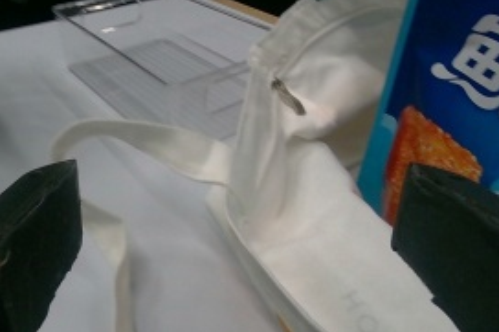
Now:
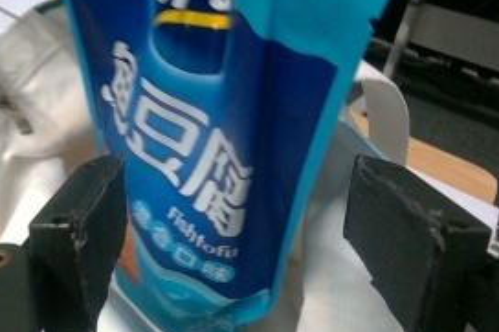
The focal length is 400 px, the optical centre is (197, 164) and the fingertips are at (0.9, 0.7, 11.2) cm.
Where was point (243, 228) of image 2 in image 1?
out of view
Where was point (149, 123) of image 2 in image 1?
out of view
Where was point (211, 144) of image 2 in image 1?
out of view
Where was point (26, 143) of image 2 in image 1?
[303, 124]
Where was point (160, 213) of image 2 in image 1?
out of view
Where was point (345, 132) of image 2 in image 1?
out of view
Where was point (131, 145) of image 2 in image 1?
out of view
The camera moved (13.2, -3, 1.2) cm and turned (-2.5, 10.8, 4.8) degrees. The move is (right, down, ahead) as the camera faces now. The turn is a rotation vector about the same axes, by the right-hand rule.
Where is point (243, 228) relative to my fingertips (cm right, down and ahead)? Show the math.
Match in image 1: out of view, so can't triangulate
Depth by eye ≈ 14.8 cm
Right of the camera = (x − centre x) × depth ÷ focal length = (243 − 197) × 14.8 ÷ 400 = 1.7 cm
Down from the camera = (y − centre y) × depth ÷ focal length = (228 − 164) × 14.8 ÷ 400 = 2.4 cm
Offset = (right, down, depth) − fingertips = (1.7, 2.4, 14.8) − (0.9, 0.7, 11.2) = (0.8, 1.7, 3.6) cm
Is that point where the fingertips would close? no
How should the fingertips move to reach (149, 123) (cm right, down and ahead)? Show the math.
Match in image 1: out of view, so can't triangulate
Depth by eye ≈ 17.4 cm
Right of the camera = (x − centre x) × depth ÷ focal length = (149 − 197) × 17.4 ÷ 400 = -2.1 cm
Down from the camera = (y − centre y) × depth ÷ focal length = (123 − 164) × 17.4 ÷ 400 = -1.8 cm
Offset = (right, down, depth) − fingertips = (-2.1, -1.8, 17.4) − (0.9, 0.7, 11.2) = (-3.0, -2.5, 6.2) cm
Is that point where the fingertips would close? no
